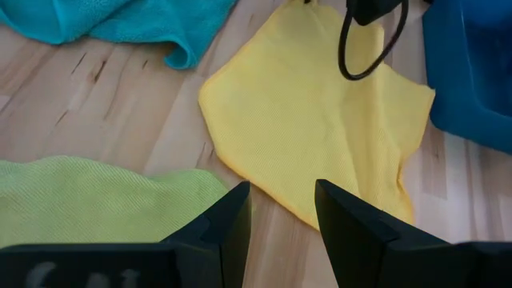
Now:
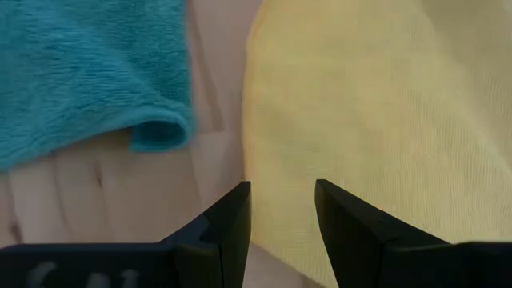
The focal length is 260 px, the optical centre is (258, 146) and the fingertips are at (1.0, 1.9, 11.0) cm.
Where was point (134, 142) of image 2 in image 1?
[166, 56]
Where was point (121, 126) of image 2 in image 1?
[160, 41]
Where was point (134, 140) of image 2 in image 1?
[168, 55]
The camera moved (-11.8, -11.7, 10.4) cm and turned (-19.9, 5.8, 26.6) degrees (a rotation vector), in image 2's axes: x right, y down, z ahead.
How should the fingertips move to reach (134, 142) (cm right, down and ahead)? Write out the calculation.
Match in image 1: (166, 56)
Lens distortion: small
With the camera's turn undone = (166, 56) rotated by (19.9, -5.8, -26.6) degrees = (54, 7)
Shift in y = 7 - 142 = -135 px
Pixels from centre = 7 - 146 = -139 px
Depth = (focal length * move down - pixels from centre * move ahead) / shift = (260 * (-11.7) - (-139) * 10.4) / (-135) = (-3042 - (-1445.6)) / (-135) = -1596.4 / (-135) = 11.8 cm
Right of the camera = (x - centre x) * depth / focal length = (134 - 258) * 11.8 / 260 = -5.6 cm
Down from the camera = (y - centre y) * depth / focal length = (142 - 146) * 11.8 / 260 = -0.2 cm
From the fingertips = (right, down, depth) - fingertips = (-5.6, -0.2, 11.8) - (1.0, 1.9, 11.0) = (-6.6, -2.1, 0.8) cm
Between the fingers? no
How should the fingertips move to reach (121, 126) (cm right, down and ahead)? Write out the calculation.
Match in image 1: (160, 41)
Lens distortion: small
With the camera's turn undone = (160, 41) rotated by (19.9, -5.8, -26.6) degrees = (34, -9)
Shift in y = -9 - 126 = -135 px
Pixels from centre = -9 - 146 = -155 px
Depth = (focal length * move down - pixels from centre * move ahead) / shift = (260 * (-11.7) - (-155) * 10.4) / (-135) = (-3042 - (-1612)) / (-135) = -1430 / (-135) = 10.6 cm
Right of the camera = (x - centre x) * depth / focal length = (121 - 258) * 10.6 / 260 = -5.6 cm
Down from the camera = (y - centre y) * depth / focal length = (126 - 146) * 10.6 / 260 = -0.8 cm
From the fingertips = (right, down, depth) - fingertips = (-5.6, -0.8, 10.6) - (1.0, 1.9, 11.0) = (-6.6, -2.7, -0.4) cm
Between the fingers? no
